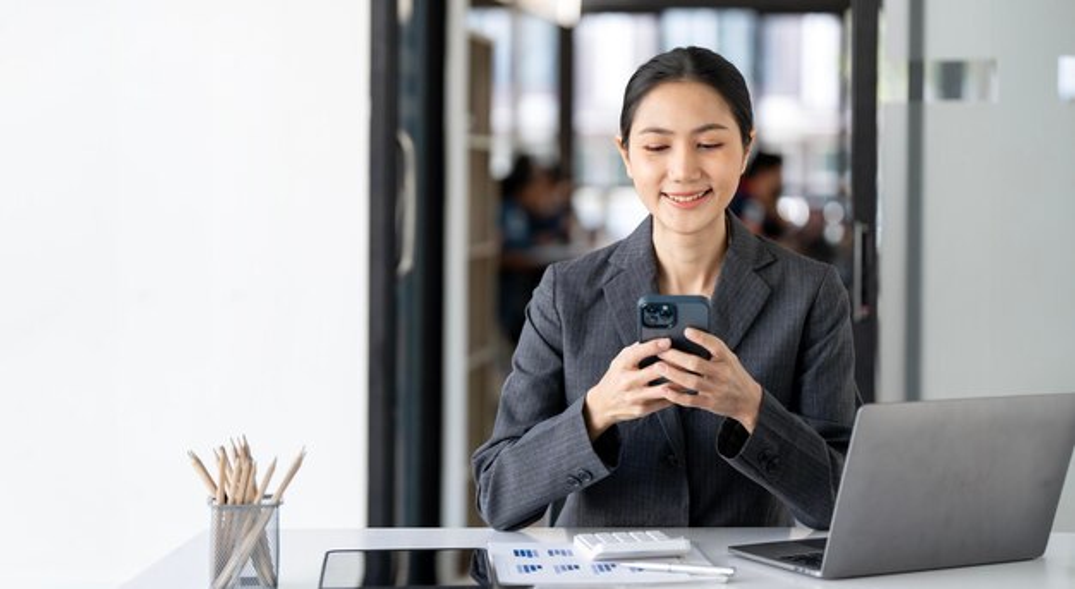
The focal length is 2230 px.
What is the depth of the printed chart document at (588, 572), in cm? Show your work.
Endpoints: (494, 575), (727, 577)
Physical size ≈ 28.4 cm
Size in the image = sqrt((727 - 494)^2 + (577 - 575)^2) = 233 px
Depth = focal length * physical size / size in the image = 2230 * 28.4 / 233 = 271.8 cm
